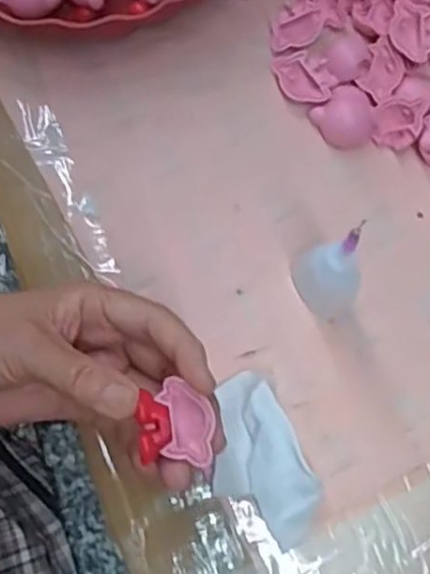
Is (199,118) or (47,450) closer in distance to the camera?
(47,450)

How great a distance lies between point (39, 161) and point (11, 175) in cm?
1.8

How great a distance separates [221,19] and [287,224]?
14.2 cm

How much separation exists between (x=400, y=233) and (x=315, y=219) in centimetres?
4.8

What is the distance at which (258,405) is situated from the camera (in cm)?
34.1

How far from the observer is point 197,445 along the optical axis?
0.305 meters

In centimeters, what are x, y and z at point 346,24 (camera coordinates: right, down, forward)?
(8.1, -16.2, 41.4)

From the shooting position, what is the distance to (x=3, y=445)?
1.385 feet

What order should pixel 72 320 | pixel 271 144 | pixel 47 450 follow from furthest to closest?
pixel 271 144, pixel 47 450, pixel 72 320

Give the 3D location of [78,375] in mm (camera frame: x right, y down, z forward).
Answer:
(-59, 37, 300)

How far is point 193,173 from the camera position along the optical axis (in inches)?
15.42

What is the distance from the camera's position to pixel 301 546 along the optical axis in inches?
13.66

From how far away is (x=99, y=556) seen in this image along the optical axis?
1.151 feet

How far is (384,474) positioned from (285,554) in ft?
0.205

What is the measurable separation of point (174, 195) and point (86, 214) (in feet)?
0.165

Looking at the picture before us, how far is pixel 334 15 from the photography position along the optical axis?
1.347 feet

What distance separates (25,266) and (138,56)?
14.8 cm

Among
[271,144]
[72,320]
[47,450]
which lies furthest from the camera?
[271,144]

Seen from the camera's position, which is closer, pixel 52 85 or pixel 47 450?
pixel 47 450

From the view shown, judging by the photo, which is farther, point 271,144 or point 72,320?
point 271,144

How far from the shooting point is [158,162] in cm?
39.4

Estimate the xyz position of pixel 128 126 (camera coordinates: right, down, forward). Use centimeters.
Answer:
(-5.1, -9.5, 40.0)

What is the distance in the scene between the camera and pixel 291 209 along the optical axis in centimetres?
39.0
